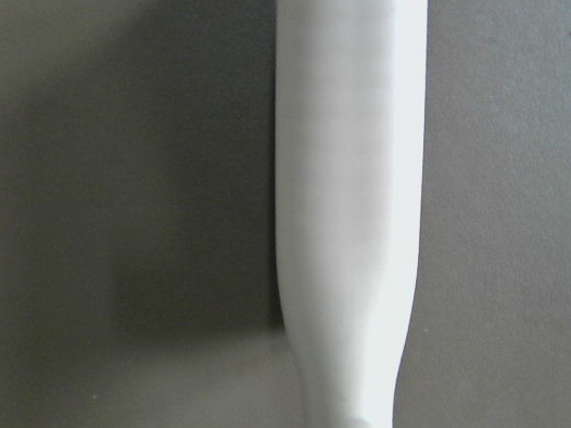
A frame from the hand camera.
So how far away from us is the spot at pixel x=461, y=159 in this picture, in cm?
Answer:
18.6 cm or so.
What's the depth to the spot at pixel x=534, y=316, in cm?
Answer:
Somewhere near 19.0 cm.
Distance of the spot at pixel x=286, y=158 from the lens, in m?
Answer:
The camera is 0.126 m from the spot at pixel x=286, y=158.
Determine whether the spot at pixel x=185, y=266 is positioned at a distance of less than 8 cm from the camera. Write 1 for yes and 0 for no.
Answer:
0
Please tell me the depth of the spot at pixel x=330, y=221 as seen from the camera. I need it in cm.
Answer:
Somewhere near 11.8 cm.
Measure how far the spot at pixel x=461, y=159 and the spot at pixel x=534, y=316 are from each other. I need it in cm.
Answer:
Just about 6.6 cm.
